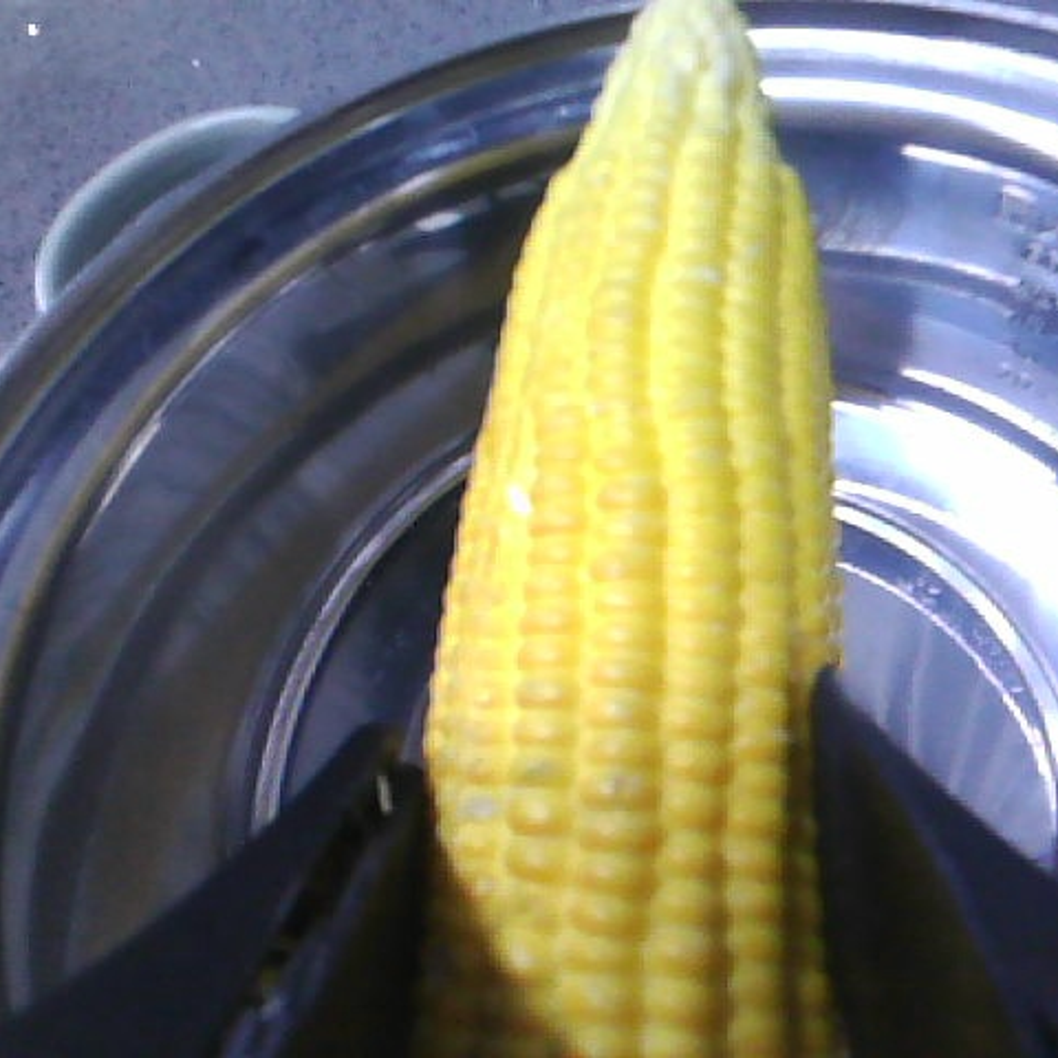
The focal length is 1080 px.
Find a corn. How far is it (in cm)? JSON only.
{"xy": [633, 649], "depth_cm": 9.6}
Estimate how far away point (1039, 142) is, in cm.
17.7
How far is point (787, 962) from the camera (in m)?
0.084
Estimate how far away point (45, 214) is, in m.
0.398
